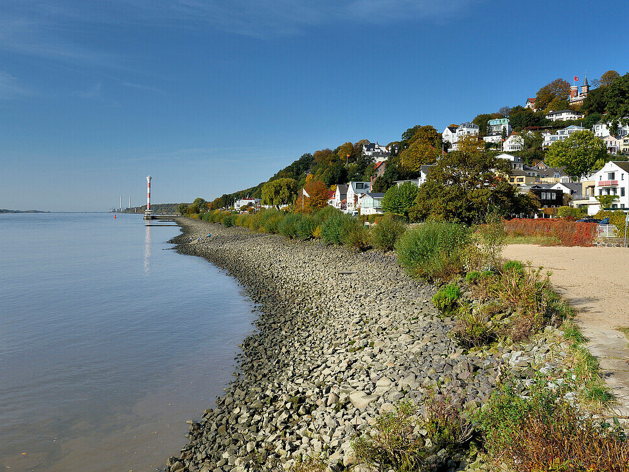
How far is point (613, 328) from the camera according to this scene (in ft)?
27.0

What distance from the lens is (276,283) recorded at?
913 inches

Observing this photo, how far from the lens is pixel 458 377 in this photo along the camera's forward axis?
7048 millimetres

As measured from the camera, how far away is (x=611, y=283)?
12.8m

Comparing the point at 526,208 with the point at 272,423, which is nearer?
the point at 272,423

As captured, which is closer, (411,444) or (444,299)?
(411,444)

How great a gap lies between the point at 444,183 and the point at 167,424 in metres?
30.9

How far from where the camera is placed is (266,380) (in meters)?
9.96

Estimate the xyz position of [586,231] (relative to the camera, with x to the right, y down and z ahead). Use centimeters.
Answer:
(1616, -28, 2516)

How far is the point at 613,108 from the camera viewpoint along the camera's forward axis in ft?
110

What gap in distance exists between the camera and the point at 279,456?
21.3ft

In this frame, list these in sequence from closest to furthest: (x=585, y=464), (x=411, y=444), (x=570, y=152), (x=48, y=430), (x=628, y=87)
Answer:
(x=585, y=464) → (x=411, y=444) → (x=48, y=430) → (x=628, y=87) → (x=570, y=152)

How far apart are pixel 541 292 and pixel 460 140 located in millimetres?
68544

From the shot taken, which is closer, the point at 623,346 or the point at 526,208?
the point at 623,346

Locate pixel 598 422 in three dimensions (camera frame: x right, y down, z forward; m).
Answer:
(3.07, 2.02, 4.59)

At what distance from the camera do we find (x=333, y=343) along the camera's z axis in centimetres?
1147

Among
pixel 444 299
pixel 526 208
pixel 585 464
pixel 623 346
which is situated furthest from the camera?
pixel 526 208

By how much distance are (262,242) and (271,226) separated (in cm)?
751

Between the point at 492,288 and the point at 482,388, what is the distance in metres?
4.24

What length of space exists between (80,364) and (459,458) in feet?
36.6

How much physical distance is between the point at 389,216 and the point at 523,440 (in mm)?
20294

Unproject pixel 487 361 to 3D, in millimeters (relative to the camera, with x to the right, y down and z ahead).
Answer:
(3051, 2221, 7463)

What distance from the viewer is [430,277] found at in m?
14.4
